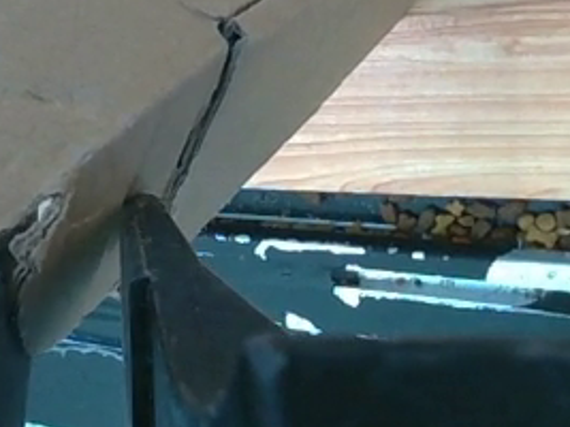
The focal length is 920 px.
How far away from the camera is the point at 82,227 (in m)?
0.127

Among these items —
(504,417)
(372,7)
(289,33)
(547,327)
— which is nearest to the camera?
(504,417)

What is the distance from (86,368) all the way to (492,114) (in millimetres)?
230

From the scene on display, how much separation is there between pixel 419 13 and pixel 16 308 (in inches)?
9.07

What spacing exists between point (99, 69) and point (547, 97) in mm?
218

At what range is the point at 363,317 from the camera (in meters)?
0.377

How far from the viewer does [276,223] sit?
38.2cm

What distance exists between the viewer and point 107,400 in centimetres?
44.6

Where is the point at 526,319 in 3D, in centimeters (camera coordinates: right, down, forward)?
(8.3, 3.6, 35.3)

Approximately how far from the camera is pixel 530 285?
1.139 feet

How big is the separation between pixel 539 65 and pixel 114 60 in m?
0.211

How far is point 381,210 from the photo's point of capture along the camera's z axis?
0.366 meters

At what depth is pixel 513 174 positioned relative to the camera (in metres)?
0.329

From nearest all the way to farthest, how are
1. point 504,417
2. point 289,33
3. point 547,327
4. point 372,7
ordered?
point 504,417, point 289,33, point 372,7, point 547,327

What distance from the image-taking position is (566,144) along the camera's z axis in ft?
1.047

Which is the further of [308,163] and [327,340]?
[308,163]

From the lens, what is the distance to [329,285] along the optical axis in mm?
376

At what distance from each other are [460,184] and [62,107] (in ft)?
0.768

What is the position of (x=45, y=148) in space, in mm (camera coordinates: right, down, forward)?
(-31, -8, 118)

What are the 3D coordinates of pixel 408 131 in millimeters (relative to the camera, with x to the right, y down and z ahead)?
(42, -30, 336)

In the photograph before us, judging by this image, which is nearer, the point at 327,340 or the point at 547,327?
the point at 327,340

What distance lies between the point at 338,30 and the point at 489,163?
15.0cm
